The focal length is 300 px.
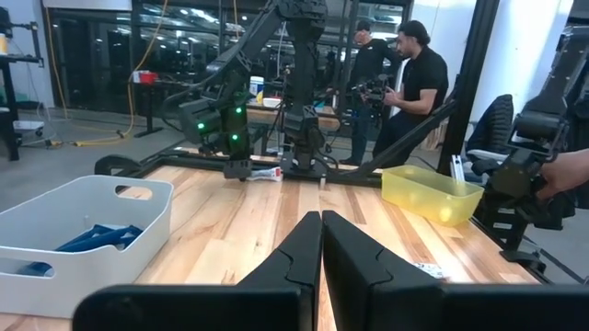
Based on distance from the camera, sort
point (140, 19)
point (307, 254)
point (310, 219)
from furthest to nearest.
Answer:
point (140, 19), point (310, 219), point (307, 254)

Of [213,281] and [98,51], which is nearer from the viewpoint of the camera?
[213,281]

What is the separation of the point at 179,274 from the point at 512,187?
1.808ft

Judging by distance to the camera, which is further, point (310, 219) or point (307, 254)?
point (310, 219)

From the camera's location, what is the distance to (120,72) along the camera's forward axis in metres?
4.07

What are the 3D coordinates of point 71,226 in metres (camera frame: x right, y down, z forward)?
(-0.323, 0.083, 0.422)

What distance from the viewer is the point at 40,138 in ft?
10.58

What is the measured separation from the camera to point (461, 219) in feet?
2.01

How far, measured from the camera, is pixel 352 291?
2.73 inches

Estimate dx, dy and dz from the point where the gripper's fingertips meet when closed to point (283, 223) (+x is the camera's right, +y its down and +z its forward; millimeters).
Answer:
(-34, 82, 434)

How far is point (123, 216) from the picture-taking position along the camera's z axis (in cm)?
45.7

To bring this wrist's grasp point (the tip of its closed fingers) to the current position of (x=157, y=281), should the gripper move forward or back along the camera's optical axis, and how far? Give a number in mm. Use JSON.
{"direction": "forward", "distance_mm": 238}

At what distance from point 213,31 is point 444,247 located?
4052 mm

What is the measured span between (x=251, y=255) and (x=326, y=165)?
37.8cm

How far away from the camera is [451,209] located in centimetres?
59.5

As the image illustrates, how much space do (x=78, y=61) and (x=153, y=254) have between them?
15.792 ft

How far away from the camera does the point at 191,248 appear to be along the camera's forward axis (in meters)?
0.44

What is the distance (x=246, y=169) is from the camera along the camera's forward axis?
670 mm

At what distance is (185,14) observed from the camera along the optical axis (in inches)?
149.70

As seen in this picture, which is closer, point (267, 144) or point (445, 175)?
point (445, 175)

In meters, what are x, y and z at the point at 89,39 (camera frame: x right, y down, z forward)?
(-2.762, -1.725, 3.926)

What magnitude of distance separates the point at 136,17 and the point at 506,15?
4304 millimetres

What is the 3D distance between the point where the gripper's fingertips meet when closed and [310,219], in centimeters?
1.3

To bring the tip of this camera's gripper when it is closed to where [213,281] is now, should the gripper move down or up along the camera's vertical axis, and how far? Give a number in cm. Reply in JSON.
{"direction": "down", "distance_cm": 11.9}

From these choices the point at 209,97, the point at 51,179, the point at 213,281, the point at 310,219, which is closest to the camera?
the point at 310,219

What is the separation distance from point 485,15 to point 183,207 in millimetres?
768

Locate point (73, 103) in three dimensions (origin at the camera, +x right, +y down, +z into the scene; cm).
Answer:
(-314.8, -91.4, 414.5)
